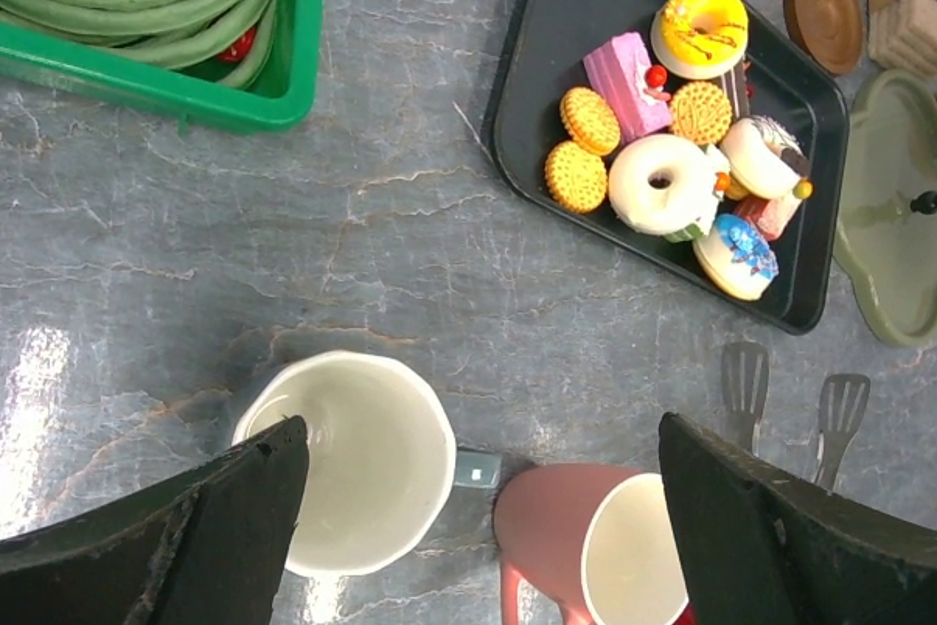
Q: From the camera's view, if a tape measure were pulled out from the pink mug to reach the gripper, which way would it extend, right or left?
(A) left
(B) right
A: (A) left
Q: Sideways bump of the pink mug with the gripper: trailing edge is left or right, camera view?
(A) right
(B) left
A: (B) left
